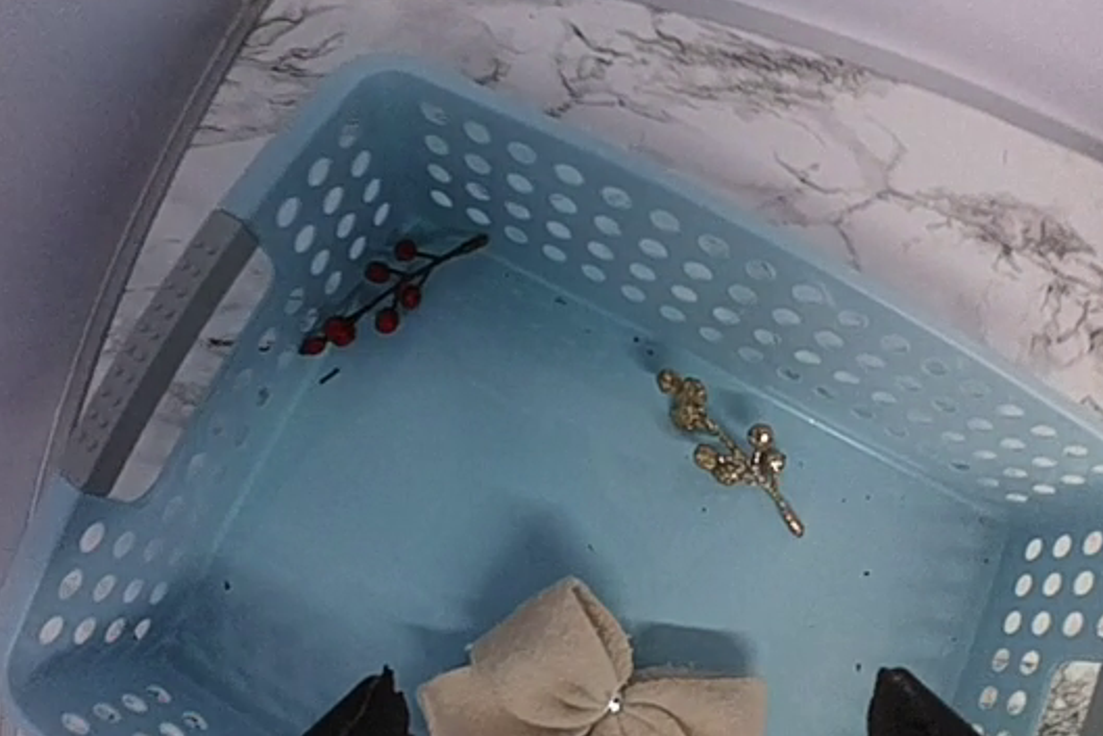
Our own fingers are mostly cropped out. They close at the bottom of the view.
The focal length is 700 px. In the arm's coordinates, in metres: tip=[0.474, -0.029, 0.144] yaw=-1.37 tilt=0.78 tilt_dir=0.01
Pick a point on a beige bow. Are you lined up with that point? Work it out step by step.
Beige bow: at (545, 680)
Going straight down, the gripper lands at: (575, 653)
Error right in the picture ≈ -0.009 m
Error up in the picture ≈ -0.009 m
Picture right, in the arm's axes = (cos(yaw), sin(yaw)) = (cos(-1.37), sin(-1.37)) = (0.199, -0.980)
Picture up, in the arm's axes = (-sin(yaw), cos(yaw)) = (0.980, 0.199)
Move = error right × picture right + error up × picture up = -0.009 × (0.199, -0.980) + (-0.009) × (0.980, 0.199) = (-0.011, 0.007) m
Target = tip + move = (0.474, -0.029) + (-0.011, 0.007) = (0.463, -0.022) m
Length of the move = √((-0.011)² + 0.007²) = 0.013 m
Lined up (within 0.02 m)? 0.013 < 0.02, so yes
